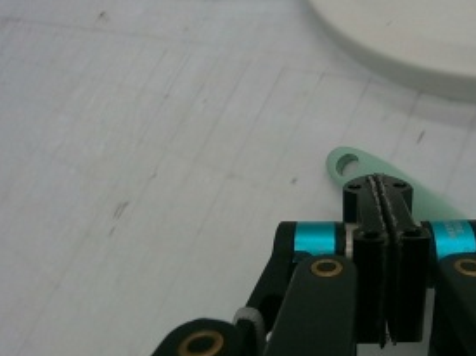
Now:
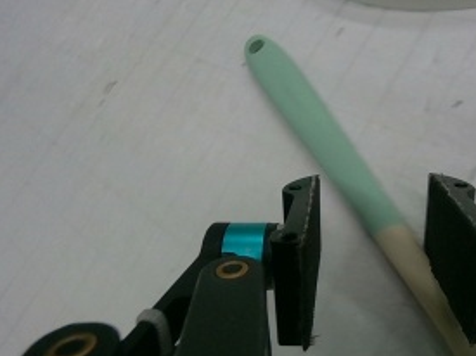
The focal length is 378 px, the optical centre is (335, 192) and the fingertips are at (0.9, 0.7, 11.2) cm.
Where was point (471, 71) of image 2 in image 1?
out of view
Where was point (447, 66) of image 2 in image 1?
out of view
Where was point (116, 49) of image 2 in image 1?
[122, 158]
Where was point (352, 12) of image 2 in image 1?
[431, 110]
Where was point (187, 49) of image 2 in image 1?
[214, 159]
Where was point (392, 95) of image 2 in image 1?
out of view
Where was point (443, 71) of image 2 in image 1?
out of view
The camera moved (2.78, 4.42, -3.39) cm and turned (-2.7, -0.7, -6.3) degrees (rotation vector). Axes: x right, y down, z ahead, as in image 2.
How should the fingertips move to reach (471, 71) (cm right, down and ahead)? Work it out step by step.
In image 1: out of view, so can't triangulate
Depth by eye ≈ 12.1 cm
Right of the camera = (x - centre x) · depth / focal length = (471 - 335) · 12.1 / 378 = 4.4 cm
Down from the camera = (y - centre y) · depth / focal length = (71 - 192) · 12.1 / 378 = -3.9 cm
From the fingertips = (right, down, depth) - fingertips = (4.4, -3.9, 12.1) - (0.9, 0.7, 11.2) = (3.5, -4.6, 0.9) cm
Would the fingertips close on that exact spot? no
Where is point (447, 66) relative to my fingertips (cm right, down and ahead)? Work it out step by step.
In image 1: out of view, so can't triangulate
Depth by eye ≈ 12.5 cm
Right of the camera = (x - centre x) · depth / focal length = (447 - 335) · 12.5 / 378 = 3.7 cm
Down from the camera = (y - centre y) · depth / focal length = (66 - 192) · 12.5 / 378 = -4.2 cm
From the fingertips = (right, down, depth) - fingertips = (3.7, -4.2, 12.5) - (0.9, 0.7, 11.2) = (2.8, -4.9, 1.3) cm
Would the fingertips close on that exact spot? no
